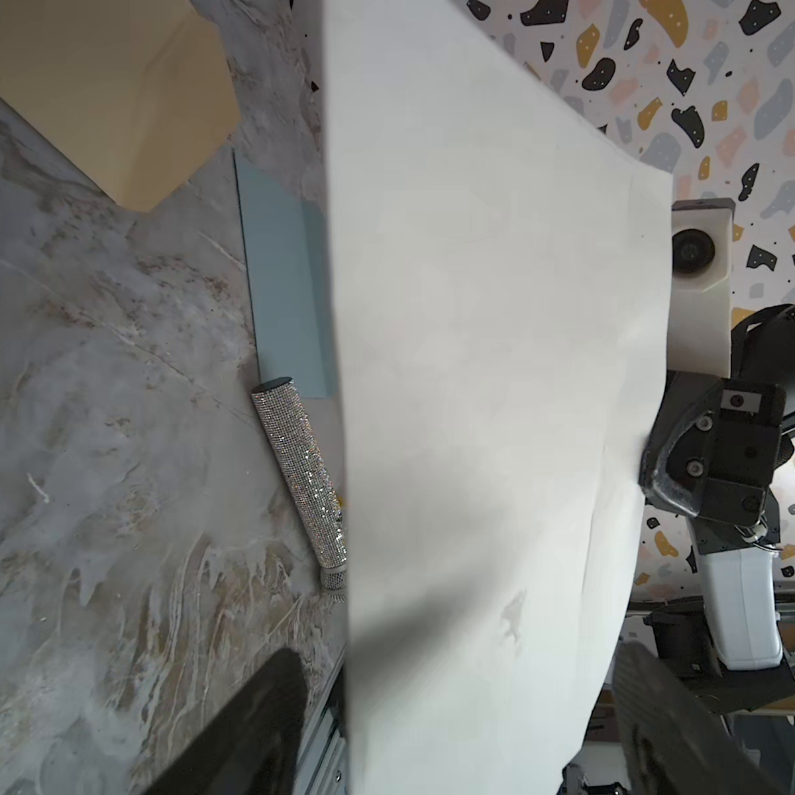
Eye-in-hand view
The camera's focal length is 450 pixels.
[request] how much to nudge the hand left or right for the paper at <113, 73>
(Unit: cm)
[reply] Left 23.7 centimeters.
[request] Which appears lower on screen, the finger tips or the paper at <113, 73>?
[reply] The finger tips.
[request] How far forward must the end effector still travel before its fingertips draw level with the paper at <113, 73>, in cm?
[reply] About 30.8 centimeters.
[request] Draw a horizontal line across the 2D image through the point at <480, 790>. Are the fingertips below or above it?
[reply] Above.
